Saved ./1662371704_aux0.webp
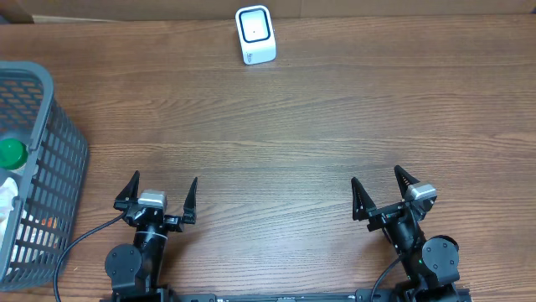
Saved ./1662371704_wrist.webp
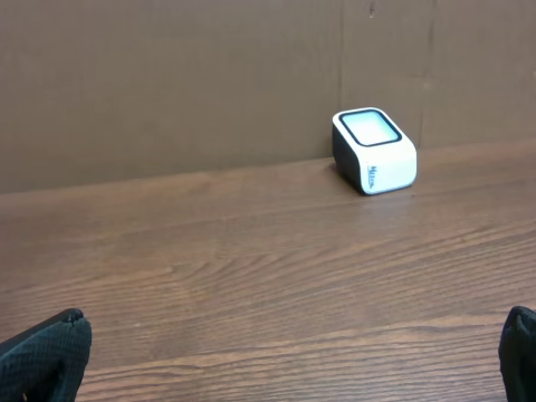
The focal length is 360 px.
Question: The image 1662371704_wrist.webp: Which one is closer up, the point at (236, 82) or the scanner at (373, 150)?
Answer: The nearer one is the scanner at (373, 150).

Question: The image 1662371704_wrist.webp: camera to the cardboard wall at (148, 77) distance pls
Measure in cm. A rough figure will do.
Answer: 56 cm from the camera.

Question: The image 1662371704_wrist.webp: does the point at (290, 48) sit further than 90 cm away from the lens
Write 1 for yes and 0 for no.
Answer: 0

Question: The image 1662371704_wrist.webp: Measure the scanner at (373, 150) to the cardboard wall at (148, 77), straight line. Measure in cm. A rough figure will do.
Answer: Approximately 36 cm.

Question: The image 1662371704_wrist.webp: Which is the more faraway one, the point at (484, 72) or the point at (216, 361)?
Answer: the point at (484, 72)

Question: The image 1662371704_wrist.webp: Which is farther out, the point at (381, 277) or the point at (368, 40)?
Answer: Looks like the point at (368, 40).

